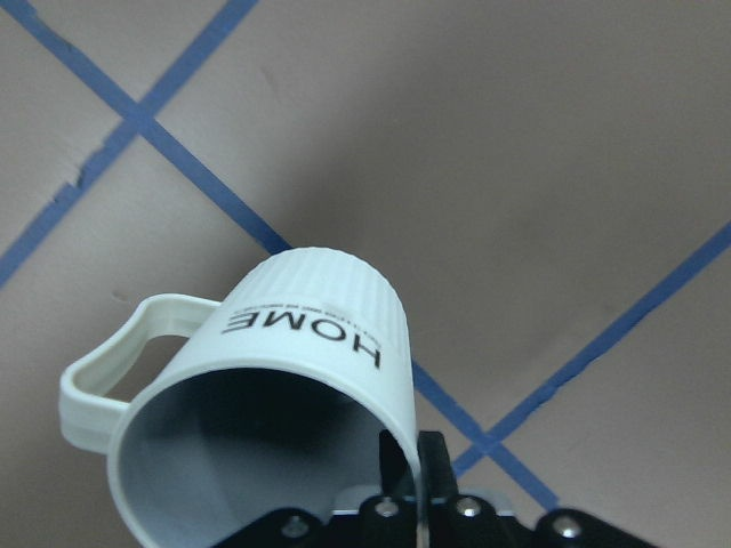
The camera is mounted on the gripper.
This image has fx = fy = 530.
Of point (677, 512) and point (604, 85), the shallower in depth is point (604, 85).
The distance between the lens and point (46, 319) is 266 mm.
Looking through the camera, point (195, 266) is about 261 mm away.
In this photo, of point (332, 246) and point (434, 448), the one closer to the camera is point (434, 448).
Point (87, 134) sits 248 mm from the camera.
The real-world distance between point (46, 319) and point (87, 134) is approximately 95 mm.
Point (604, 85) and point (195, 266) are 212 mm apart.
